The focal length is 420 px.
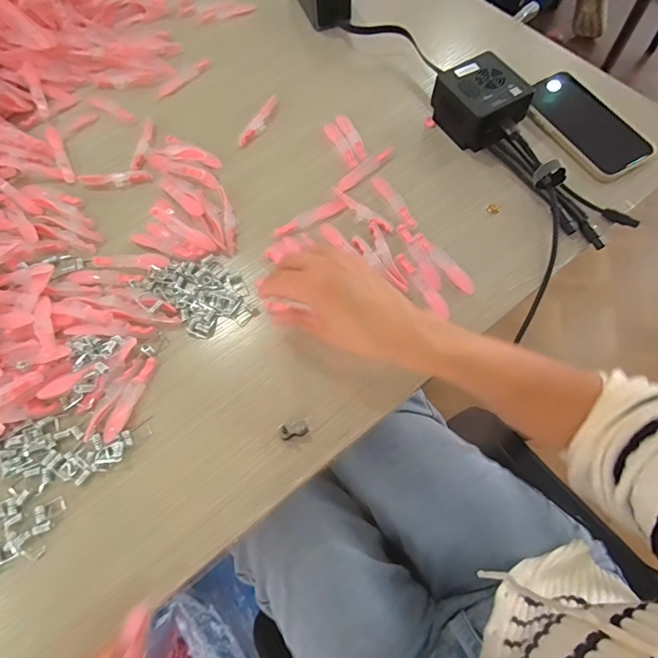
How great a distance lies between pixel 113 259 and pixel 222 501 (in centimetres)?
26.4

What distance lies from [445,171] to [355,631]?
468 millimetres

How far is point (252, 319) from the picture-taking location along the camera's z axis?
1.297 feet

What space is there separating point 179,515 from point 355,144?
1.321 feet

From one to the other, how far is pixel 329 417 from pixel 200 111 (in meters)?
0.390

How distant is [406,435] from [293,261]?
207 millimetres

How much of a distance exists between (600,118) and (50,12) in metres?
0.671

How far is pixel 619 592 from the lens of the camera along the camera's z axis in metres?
0.417

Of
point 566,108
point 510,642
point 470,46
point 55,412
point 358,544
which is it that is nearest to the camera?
point 510,642

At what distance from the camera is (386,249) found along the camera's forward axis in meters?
0.406

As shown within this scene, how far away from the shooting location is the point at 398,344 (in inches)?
11.68

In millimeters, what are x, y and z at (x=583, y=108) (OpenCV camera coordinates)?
(294, -255, 485)

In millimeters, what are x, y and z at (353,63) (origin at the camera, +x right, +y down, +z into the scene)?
(31, -335, 529)

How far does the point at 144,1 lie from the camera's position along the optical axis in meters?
0.561

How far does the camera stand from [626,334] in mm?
1109

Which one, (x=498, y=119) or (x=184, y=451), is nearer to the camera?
(x=184, y=451)

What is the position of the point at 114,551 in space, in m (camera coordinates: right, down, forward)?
(-0.168, 0.174, 0.328)

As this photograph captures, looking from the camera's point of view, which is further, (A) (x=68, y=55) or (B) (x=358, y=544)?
(A) (x=68, y=55)

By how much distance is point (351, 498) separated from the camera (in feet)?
1.433

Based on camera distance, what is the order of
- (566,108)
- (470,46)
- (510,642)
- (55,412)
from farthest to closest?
(470,46)
(566,108)
(55,412)
(510,642)

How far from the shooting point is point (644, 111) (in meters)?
0.458

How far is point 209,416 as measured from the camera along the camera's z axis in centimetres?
36.5
